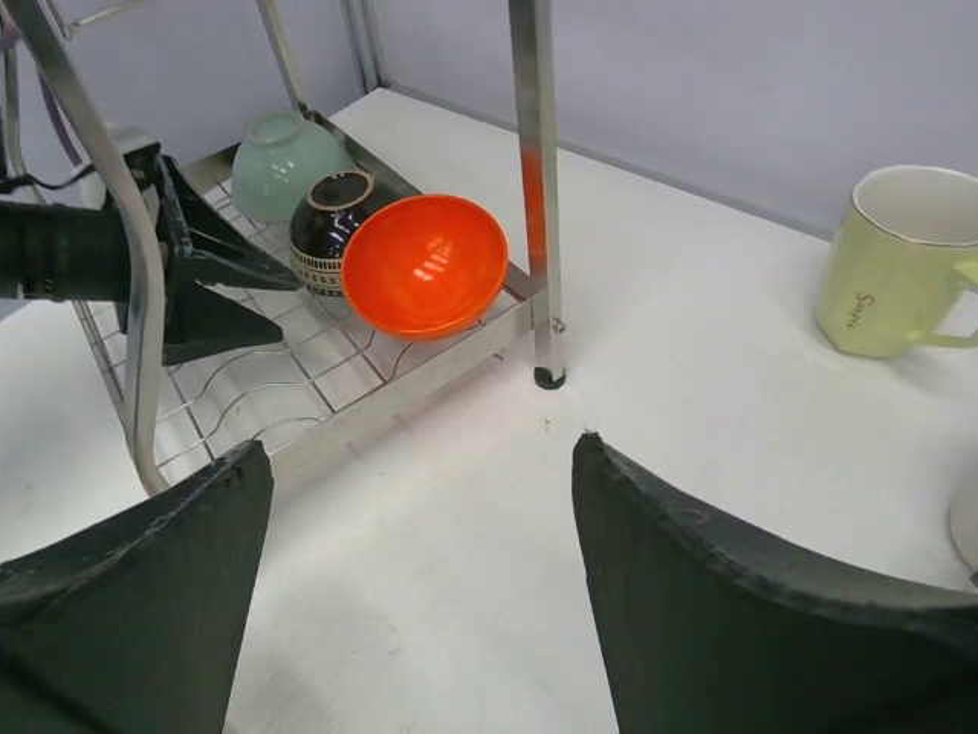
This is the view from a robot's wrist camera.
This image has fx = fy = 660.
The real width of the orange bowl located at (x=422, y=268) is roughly 4.2 in.
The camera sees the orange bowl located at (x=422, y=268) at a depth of 17.9 in.
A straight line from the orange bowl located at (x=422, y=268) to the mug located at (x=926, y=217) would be 12.9 in long.
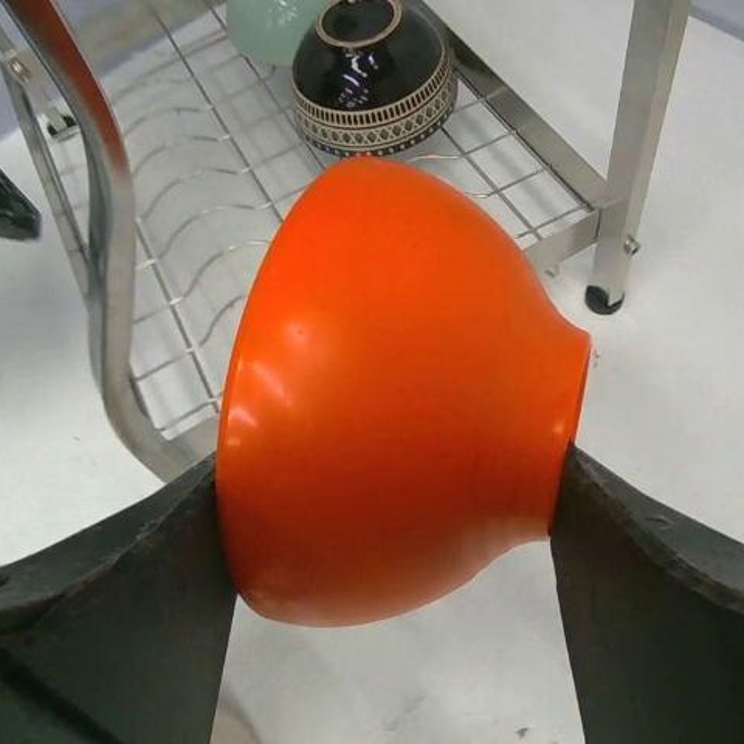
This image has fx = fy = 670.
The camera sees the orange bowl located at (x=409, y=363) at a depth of 4.5 in.
